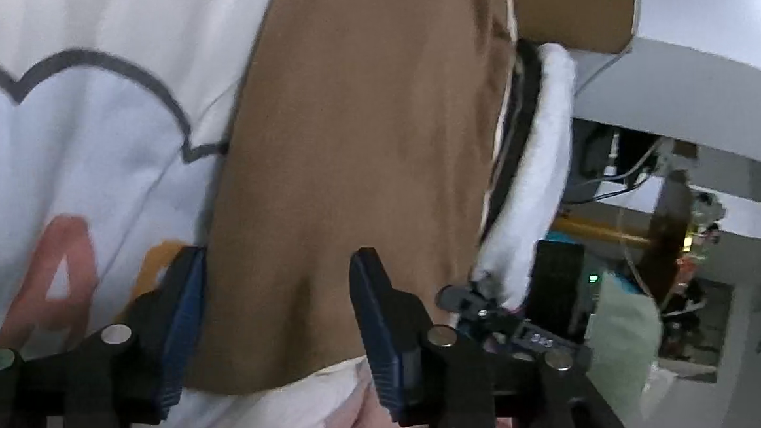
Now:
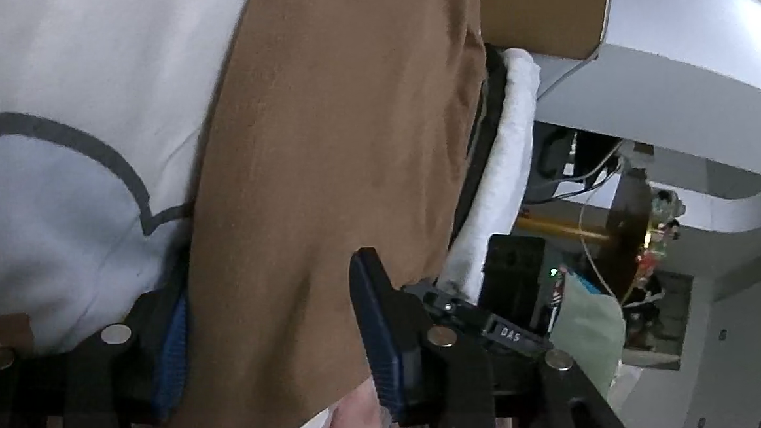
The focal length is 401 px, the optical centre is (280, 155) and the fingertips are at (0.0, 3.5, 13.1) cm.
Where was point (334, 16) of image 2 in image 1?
out of view
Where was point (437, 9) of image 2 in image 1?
[460, 0]
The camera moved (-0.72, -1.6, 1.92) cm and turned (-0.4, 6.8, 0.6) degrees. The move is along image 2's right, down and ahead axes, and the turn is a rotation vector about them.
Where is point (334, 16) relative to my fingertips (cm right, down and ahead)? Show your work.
In image 1: out of view, so can't triangulate
Depth ≈ 13.2 cm
Right of the camera ≈ 1.9 cm
Down from the camera ≈ -4.8 cm
From the fingertips = (right, down, depth) - fingertips = (1.9, -4.8, 13.2) - (0.0, 3.5, 13.1) = (1.9, -8.3, 0.1) cm
Between the fingers? no
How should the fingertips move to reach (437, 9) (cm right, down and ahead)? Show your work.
In image 1: (460, 0)
Lens distortion: too large to triangulate
Depth ≈ 20.7 cm
Right of the camera ≈ 9.0 cm
Down from the camera ≈ -8.4 cm
From the fingertips = (right, down, depth) - fingertips = (9.0, -8.4, 20.7) - (0.0, 3.5, 13.1) = (9.0, -11.9, 7.6) cm
Between the fingers? no
